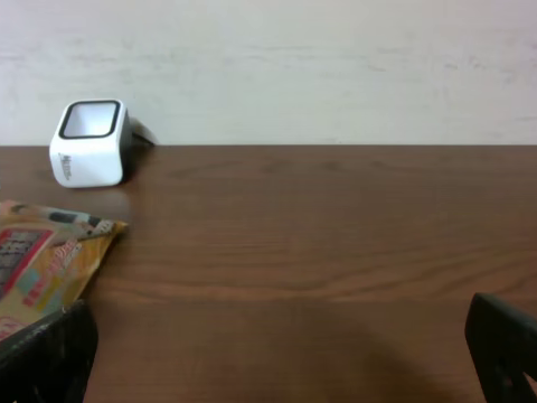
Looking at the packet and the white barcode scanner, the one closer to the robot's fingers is the packet.
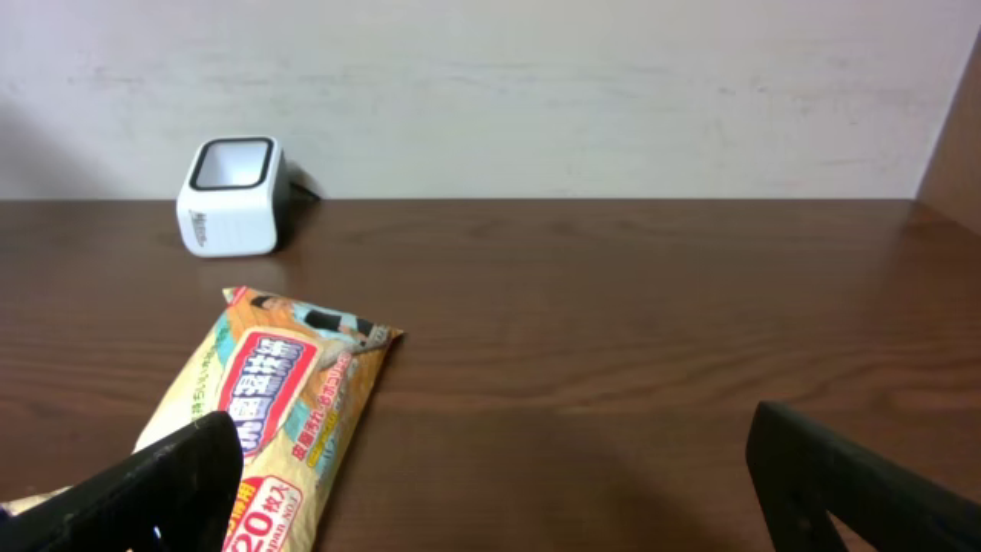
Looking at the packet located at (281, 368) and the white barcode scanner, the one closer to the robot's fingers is the packet.
